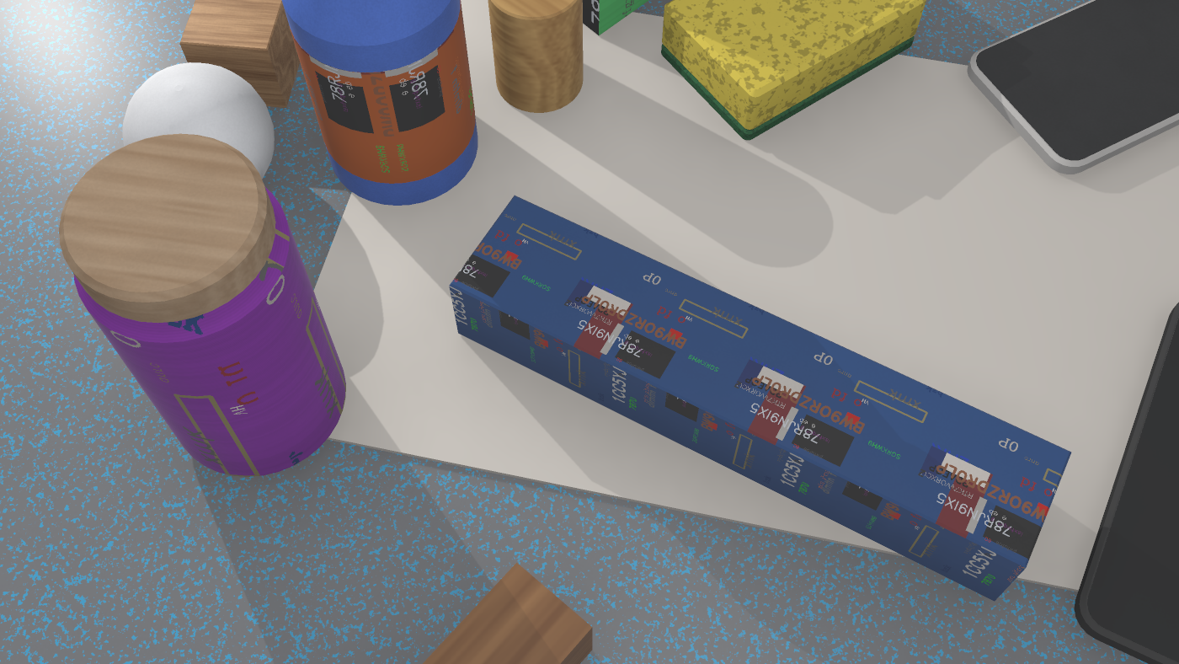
Q1. Depth-wise, the block at (x=245, y=44) or the jar at (x=205, y=301): which comes first?
A1. The jar.

Q2. Depth-wise, point (x=851, y=106) or point (x=3, y=437): which comes first?
A2. Point (x=3, y=437).

Q3. Depth-wise, point (x=294, y=220) or the box at (x=762, y=396): which comes first?
A3. The box at (x=762, y=396).

Q4. Depth-wise, point (x=551, y=145) or point (x=225, y=165): which comes first?
A4. Point (x=225, y=165).

Q5. Give the depth of point (x=898, y=616) relative to the camera. Round it.
A5. Close to 41 centimeters.

Q6. Say how far the box at (x=762, y=396) is from the block at (x=245, y=44). Round it.
A6. Estimated: 25 centimeters.

